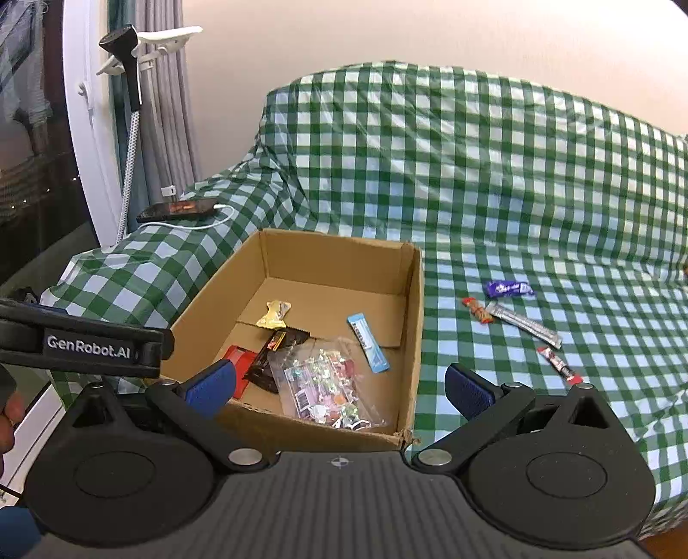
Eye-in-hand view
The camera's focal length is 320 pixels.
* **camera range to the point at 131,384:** 32.8 centimeters.
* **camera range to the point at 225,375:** 12.1 centimeters.
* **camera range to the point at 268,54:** 80.4 centimeters.
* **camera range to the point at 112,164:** 86.4 centimeters.
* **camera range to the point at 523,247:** 71.0 centimeters.
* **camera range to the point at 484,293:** 60.0 centimeters.
